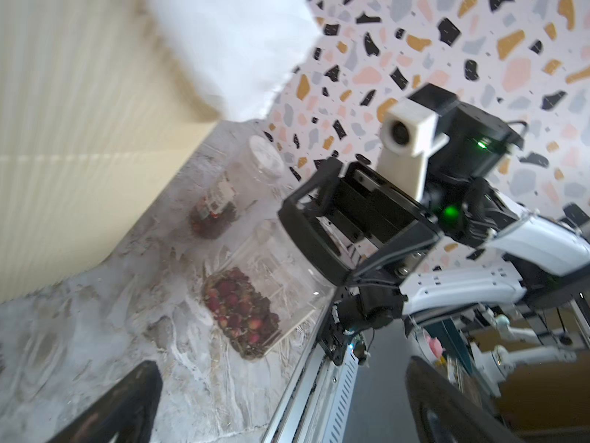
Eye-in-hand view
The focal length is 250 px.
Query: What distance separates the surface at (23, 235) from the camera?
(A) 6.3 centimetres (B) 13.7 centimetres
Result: B
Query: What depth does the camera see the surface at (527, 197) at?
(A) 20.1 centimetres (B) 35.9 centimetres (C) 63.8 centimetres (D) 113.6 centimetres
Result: C
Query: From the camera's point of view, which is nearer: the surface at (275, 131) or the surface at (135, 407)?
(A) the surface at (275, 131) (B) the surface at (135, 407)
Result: B
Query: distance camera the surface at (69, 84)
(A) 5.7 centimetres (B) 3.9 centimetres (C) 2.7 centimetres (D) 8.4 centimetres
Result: D
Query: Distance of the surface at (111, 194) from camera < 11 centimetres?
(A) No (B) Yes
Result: A
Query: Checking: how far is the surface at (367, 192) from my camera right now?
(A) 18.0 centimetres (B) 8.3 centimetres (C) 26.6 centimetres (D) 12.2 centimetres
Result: C
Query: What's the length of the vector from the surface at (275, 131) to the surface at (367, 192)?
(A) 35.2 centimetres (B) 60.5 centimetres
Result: B
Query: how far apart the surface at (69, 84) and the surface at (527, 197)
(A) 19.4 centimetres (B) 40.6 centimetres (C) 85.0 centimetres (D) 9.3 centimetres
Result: C
